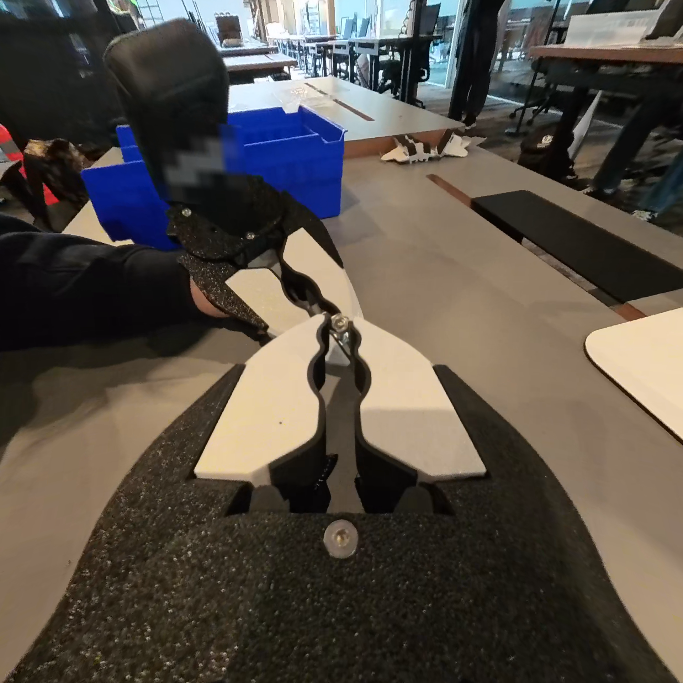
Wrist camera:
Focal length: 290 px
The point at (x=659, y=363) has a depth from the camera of 21.3 cm.
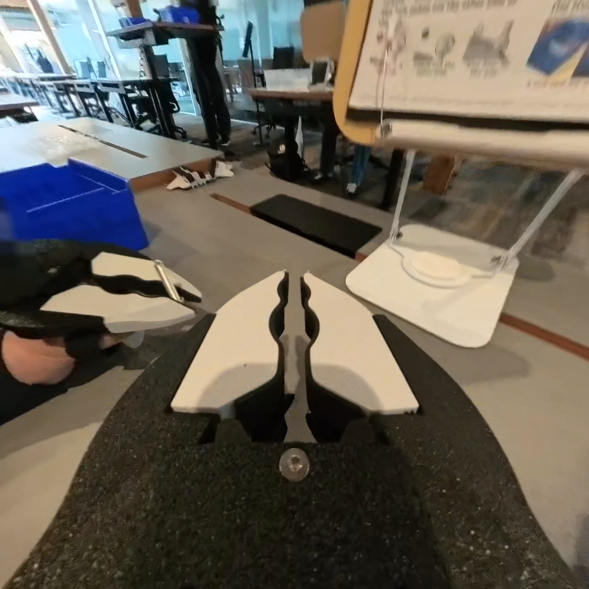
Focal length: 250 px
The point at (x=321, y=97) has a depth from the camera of 149.8 cm.
